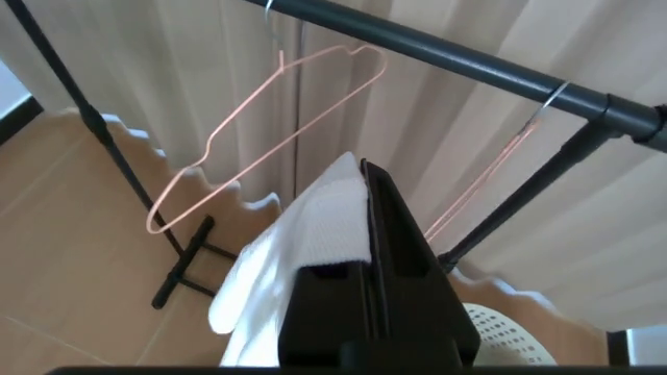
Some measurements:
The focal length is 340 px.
The z-distance from the camera to the point at (628, 19) is 53 cm.
The depth of the point at (227, 104) is 107 cm.
Between the point at (578, 290) and the point at (547, 176), the more distant from the lens is the point at (578, 290).
The scene depth at the point at (641, 323) is 124 cm.
